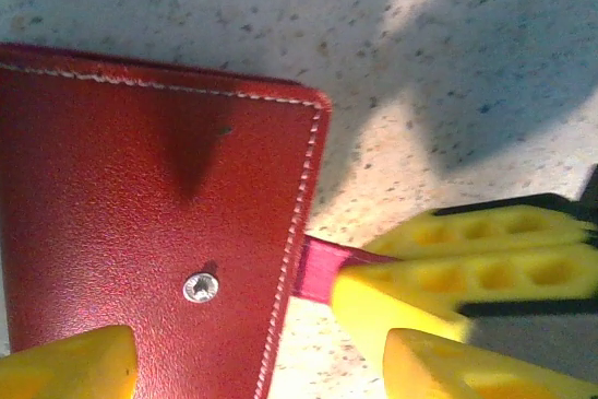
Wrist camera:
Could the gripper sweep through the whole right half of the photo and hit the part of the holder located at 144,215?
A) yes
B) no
B) no
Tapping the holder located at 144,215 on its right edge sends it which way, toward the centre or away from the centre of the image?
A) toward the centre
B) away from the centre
B) away from the centre
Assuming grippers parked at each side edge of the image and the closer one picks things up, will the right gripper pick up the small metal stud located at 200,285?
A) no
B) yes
A) no
